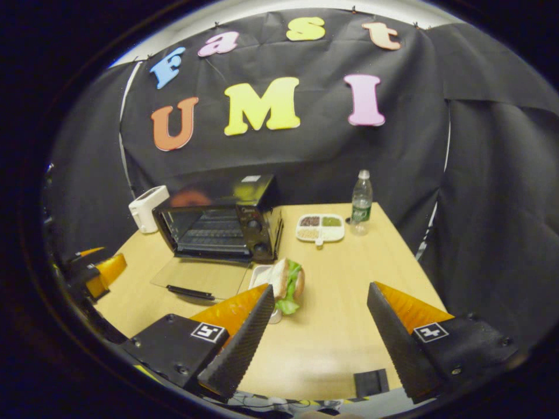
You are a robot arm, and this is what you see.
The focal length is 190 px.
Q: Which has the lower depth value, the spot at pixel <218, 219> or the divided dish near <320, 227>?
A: The divided dish near <320, 227>.
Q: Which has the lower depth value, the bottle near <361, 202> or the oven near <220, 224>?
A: The bottle.
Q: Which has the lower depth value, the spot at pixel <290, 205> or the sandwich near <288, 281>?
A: The sandwich near <288, 281>.
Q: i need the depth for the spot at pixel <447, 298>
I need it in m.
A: 0.497 meters.
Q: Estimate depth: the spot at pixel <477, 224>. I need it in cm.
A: 39.7 centimeters.
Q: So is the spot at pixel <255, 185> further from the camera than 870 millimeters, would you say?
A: No.
